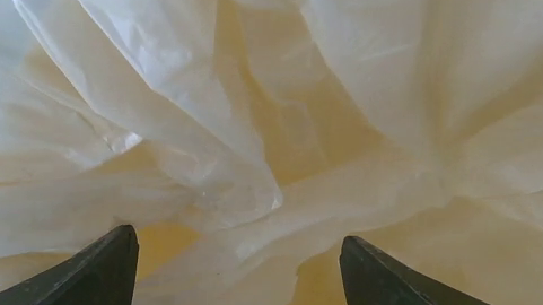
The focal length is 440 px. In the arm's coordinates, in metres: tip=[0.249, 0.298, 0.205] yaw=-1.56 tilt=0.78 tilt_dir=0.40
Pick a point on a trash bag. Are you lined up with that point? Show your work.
Trash bag: pixel (58, 90)
Where the gripper would land, going straight down: (246, 235)
Error right in the image ≈ -0.028 m
Error up in the image ≈ 0.049 m
Image right, in the arm's axes = (cos(yaw), sin(yaw)) = (cos(-1.56), sin(-1.56)) = (0.011, -1.000)
Image up, in the arm's axes = (-sin(yaw), cos(yaw)) = (1.000, 0.011)
Move = error right * image right + error up * image up = -0.028 * (0.011, -1.000) + 0.049 * (1.000, 0.011) = (0.049, 0.029) m
Goal = tip + move = (0.249, 0.298) + (0.049, 0.029) = (0.298, 0.327) m
Length of the move = sqrt(0.049^2 + 0.029^2) = 0.057 m
Lined up (within 0.02 m)? 0.057 >= 0.02, so no
